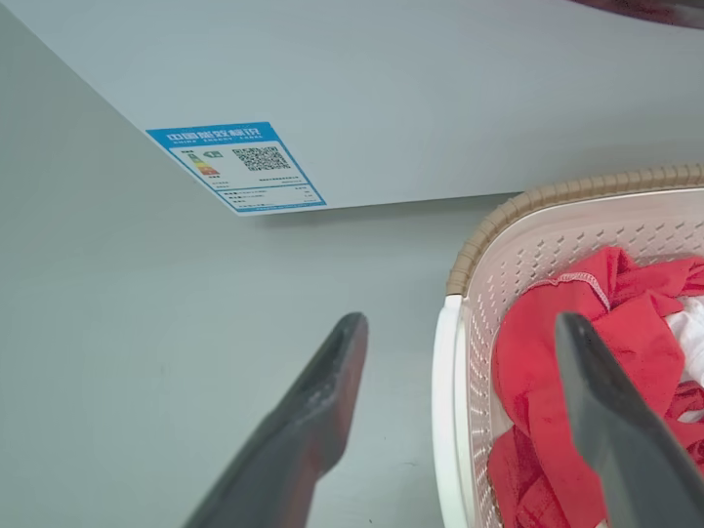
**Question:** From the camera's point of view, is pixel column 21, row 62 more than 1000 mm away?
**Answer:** No

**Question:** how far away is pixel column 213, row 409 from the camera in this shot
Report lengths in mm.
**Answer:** 351 mm

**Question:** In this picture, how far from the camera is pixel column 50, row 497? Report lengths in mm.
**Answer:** 342 mm

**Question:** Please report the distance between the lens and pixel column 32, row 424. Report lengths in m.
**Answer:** 0.365 m

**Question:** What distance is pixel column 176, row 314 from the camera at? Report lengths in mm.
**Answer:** 379 mm

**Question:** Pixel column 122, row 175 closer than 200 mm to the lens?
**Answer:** No

